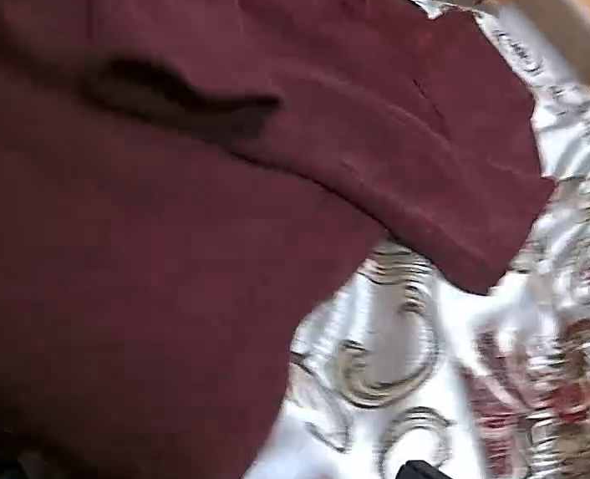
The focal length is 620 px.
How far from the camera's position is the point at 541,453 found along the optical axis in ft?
0.962

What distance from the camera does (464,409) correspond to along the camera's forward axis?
272 mm

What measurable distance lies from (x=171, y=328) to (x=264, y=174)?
10.0cm

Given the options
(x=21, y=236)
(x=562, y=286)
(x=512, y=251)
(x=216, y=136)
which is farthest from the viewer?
(x=562, y=286)

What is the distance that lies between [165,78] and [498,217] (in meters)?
0.232

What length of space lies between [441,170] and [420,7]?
0.686 feet

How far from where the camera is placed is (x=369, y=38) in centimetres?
42.2

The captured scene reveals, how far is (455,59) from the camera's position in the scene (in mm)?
483

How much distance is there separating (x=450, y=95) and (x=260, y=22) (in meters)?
0.166

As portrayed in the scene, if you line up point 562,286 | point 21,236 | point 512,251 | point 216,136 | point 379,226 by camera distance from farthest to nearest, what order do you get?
point 562,286 > point 512,251 > point 379,226 > point 216,136 > point 21,236

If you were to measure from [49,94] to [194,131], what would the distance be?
61mm

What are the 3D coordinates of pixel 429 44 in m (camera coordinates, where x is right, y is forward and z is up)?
(0.111, 0.479, 0.158)

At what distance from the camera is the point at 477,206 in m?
0.375

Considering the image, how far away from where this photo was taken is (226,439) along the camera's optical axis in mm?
176

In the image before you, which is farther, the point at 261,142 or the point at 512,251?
the point at 512,251

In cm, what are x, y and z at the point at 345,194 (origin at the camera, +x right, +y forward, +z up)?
(2.4, 29.3, 2.1)

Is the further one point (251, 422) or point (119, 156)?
point (119, 156)

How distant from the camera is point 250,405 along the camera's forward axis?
7.35 inches

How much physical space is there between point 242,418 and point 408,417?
0.092 meters

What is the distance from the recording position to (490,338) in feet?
1.081

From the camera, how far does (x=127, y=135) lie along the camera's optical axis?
0.224 metres

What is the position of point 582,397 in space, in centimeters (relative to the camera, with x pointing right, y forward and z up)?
(16.8, 32.3, -8.5)

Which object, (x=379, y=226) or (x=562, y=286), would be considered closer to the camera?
(x=379, y=226)
